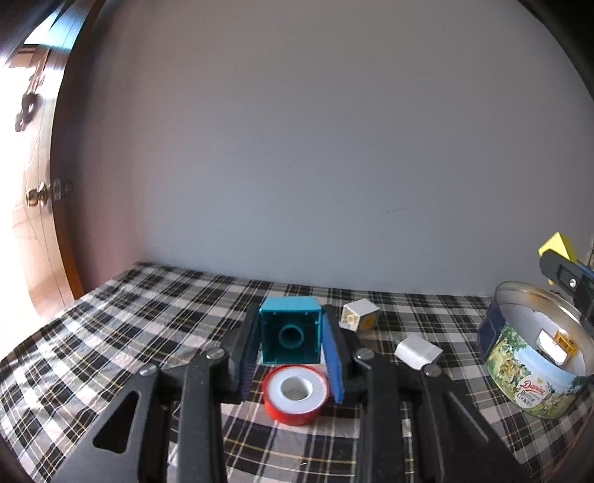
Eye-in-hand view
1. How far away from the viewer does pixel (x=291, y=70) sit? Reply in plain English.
27.8 cm.
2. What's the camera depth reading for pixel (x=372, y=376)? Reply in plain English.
That's 6.4 cm.
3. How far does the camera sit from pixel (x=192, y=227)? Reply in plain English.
40.4 cm.
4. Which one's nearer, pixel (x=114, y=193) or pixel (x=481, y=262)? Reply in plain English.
That's pixel (x=481, y=262).
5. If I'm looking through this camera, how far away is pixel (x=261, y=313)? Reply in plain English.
11.2 cm or so.
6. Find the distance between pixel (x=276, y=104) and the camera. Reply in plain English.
Somewhere near 30.6 cm.
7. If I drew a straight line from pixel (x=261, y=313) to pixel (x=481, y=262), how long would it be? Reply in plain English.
I get 42.9 cm.
